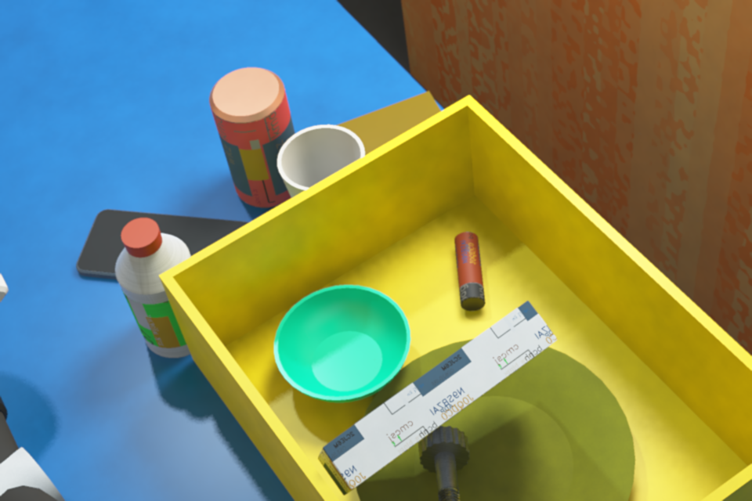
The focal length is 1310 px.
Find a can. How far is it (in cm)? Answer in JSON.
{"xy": [253, 132], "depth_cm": 112.3}
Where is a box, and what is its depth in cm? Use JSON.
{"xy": [435, 398], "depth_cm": 90.6}
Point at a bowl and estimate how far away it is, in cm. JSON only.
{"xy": [342, 343], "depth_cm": 109.4}
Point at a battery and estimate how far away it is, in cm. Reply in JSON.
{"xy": [469, 272], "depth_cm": 110.7}
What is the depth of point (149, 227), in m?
1.033
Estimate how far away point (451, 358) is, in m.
0.913
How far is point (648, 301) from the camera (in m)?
0.992
